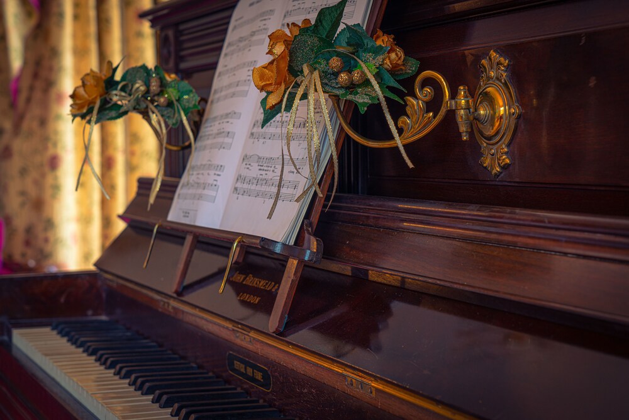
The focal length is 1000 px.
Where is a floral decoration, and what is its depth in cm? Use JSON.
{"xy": [136, 99], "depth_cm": 128.0}
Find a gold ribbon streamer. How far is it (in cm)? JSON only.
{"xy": [282, 145], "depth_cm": 99.0}
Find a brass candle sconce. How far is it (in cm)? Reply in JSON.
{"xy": [466, 109], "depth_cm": 93.5}
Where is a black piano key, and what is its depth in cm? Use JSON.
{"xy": [200, 397], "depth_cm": 102.9}
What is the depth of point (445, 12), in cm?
96.9
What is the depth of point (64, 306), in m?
1.483
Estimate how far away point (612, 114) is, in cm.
85.5
